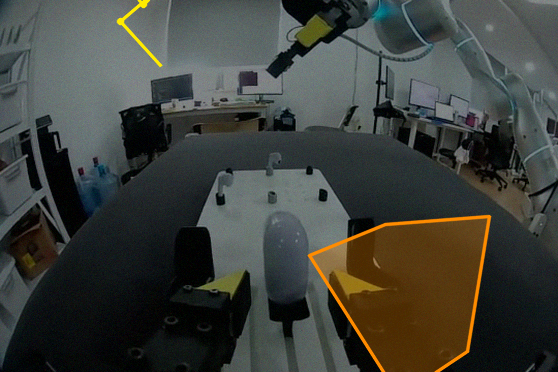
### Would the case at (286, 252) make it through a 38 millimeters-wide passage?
Yes.

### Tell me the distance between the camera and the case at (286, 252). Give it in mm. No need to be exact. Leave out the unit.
100

